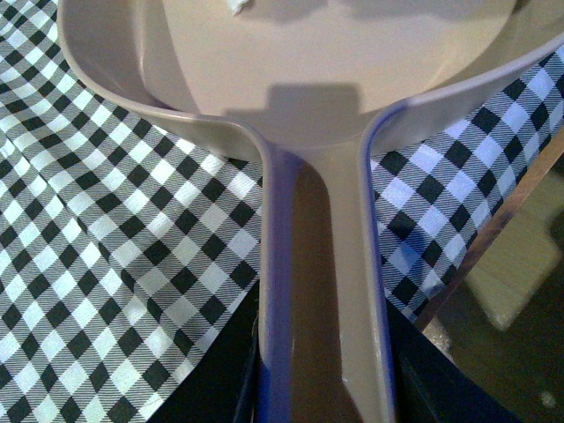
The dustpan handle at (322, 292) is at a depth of 4 inches.
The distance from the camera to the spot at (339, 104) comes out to 6 inches.
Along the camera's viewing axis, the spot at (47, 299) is 7 inches out.
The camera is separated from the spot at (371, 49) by 7 inches.
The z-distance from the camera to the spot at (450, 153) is 6 inches.
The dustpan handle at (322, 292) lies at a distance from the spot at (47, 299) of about 6 inches.
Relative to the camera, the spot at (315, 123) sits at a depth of 6 inches.
